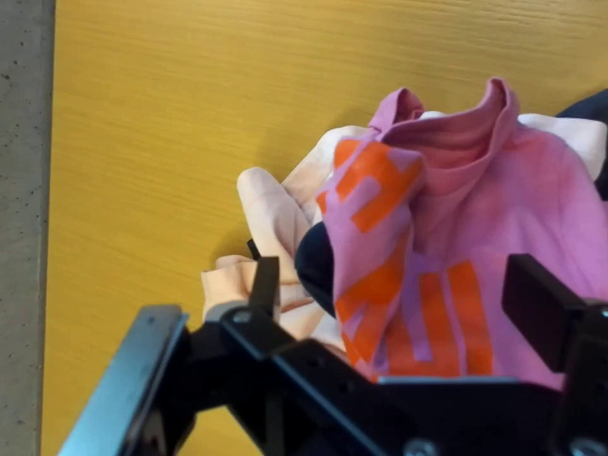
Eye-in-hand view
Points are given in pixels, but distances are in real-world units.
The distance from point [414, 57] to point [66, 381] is 0.46 m.
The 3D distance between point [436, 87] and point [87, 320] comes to 0.38 m.
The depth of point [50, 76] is 0.42 m.
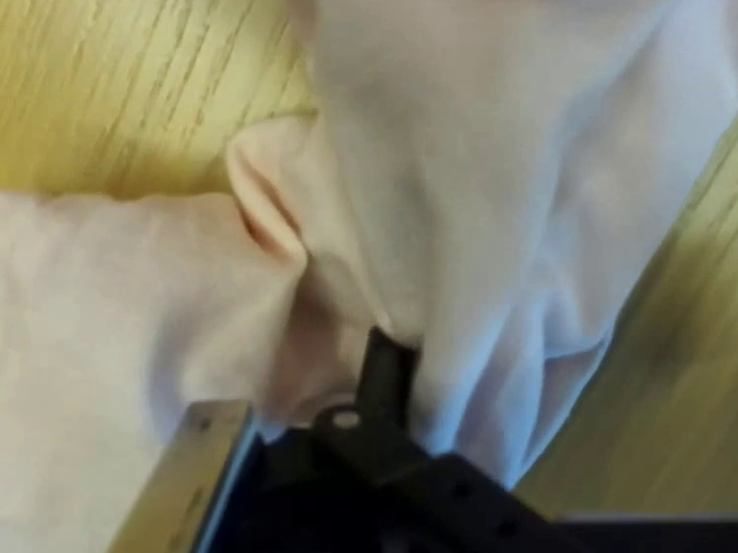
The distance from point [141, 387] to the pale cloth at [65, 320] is 0.02 m.
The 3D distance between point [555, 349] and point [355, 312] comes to 0.05 m.
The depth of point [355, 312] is 0.16 m.
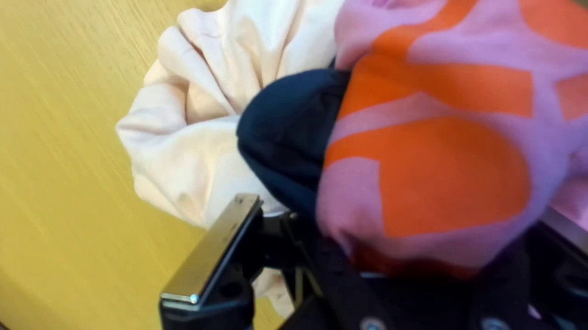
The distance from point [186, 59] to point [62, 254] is 0.29 m.
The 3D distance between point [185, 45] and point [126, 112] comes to 0.10 m.
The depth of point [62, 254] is 0.37 m.
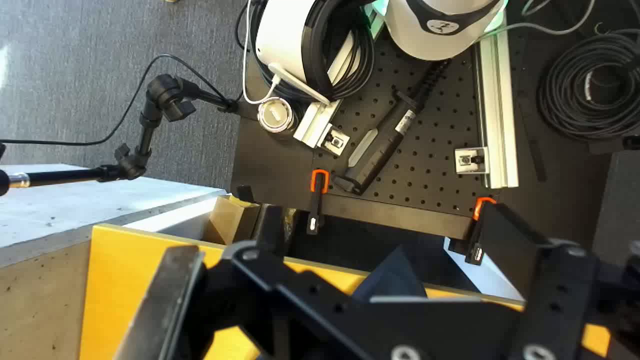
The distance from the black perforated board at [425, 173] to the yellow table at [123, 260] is 0.57 m.
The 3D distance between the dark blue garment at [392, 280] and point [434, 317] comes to 0.55 m.
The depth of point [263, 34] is 0.48 m.
